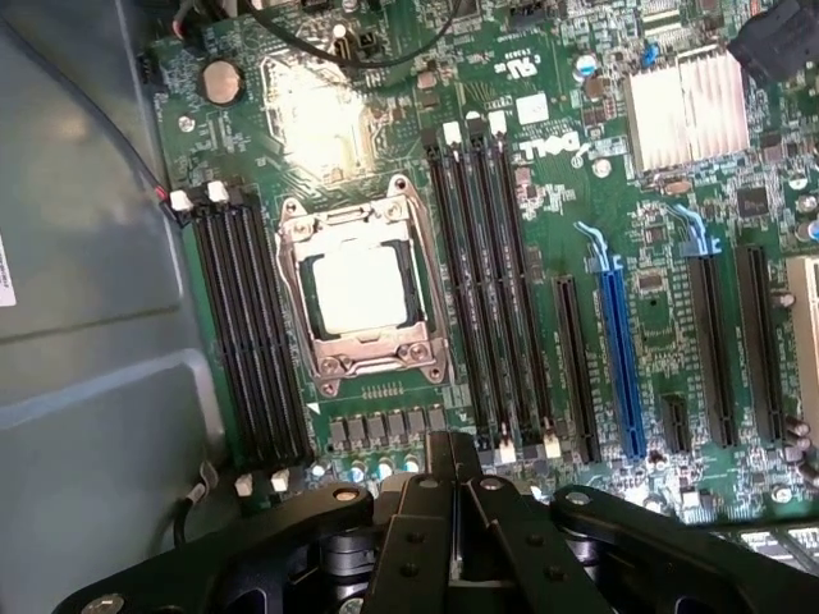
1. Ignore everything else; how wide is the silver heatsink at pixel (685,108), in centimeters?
4.7 cm
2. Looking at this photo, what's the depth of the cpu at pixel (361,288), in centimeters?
24.6 cm
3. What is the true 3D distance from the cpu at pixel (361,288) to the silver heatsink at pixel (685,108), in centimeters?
16.4 cm
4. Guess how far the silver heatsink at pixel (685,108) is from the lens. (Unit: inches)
8.4 in
